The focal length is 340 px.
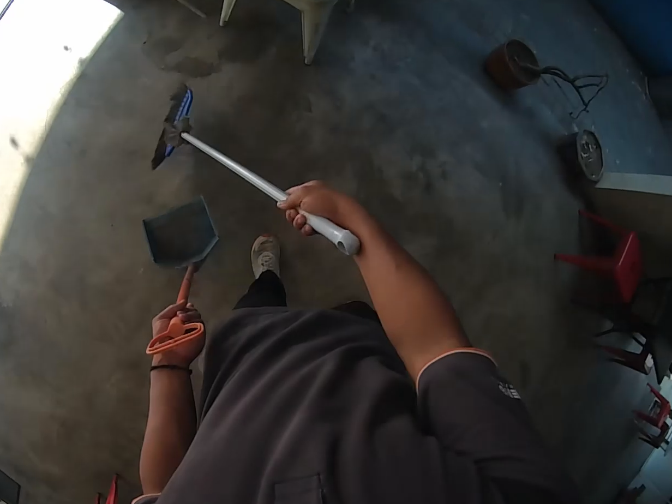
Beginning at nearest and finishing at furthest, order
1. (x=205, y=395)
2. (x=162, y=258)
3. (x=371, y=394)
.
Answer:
1. (x=371, y=394)
2. (x=205, y=395)
3. (x=162, y=258)

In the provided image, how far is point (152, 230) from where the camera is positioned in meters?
1.051

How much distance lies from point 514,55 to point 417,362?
1.701 m

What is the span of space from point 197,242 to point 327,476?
1.050m

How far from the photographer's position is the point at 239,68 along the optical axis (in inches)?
48.61

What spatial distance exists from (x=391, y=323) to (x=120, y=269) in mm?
1257

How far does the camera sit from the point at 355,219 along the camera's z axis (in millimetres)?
452

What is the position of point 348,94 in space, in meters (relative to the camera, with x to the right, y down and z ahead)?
(0.072, -0.672, 1.332)

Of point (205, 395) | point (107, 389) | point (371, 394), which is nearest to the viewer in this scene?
point (371, 394)

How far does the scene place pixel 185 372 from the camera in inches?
17.82

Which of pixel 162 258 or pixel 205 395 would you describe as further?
pixel 162 258

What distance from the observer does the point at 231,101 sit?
4.132ft

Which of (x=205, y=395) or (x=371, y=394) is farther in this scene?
(x=205, y=395)

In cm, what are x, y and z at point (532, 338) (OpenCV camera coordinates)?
(126.6, 49.3, 181.8)

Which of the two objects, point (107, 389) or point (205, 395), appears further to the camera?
point (107, 389)

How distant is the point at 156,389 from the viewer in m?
0.416

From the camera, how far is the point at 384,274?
41.3 cm

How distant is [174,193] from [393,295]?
3.768 ft

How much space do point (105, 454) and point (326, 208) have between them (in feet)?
7.108

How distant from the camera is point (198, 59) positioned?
1.146 meters

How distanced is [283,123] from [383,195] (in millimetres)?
523

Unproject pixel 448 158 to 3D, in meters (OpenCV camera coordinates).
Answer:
(0.529, -0.436, 1.467)

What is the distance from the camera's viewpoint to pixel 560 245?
5.616 ft
